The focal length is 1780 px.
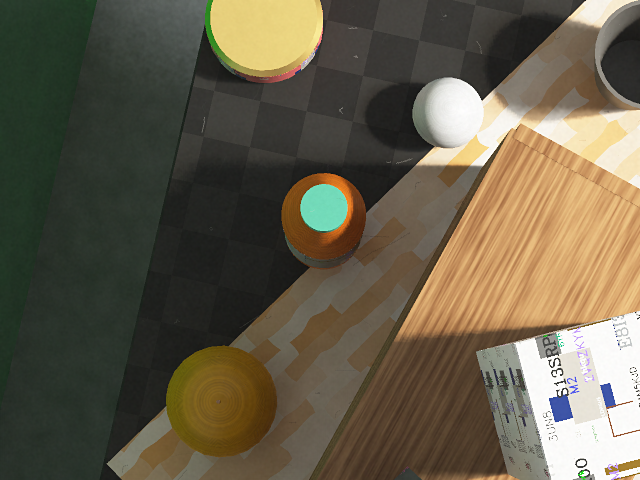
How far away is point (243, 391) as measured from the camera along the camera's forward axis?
1.223 metres

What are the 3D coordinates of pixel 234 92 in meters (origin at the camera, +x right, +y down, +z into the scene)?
(-0.063, -0.108, 1.310)

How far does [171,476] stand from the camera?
1.287 metres

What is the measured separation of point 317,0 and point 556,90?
188 millimetres

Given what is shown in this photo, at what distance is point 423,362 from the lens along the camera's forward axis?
108.3 centimetres

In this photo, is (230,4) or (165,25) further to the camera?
(165,25)

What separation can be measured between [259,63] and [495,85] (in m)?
0.176

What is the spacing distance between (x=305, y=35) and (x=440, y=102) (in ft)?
0.358

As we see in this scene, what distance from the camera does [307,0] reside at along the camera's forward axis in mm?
1280

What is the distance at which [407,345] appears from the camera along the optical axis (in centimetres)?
108.4

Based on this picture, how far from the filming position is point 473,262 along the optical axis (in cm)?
108.8

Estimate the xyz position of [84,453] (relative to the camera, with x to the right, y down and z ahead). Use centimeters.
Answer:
(-26.5, 24.1, 200.9)

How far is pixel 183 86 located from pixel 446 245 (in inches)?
39.29

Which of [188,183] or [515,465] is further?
[188,183]

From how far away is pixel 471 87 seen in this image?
127.4 centimetres

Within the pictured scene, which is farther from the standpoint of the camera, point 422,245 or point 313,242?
point 422,245

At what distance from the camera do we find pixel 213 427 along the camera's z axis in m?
1.221
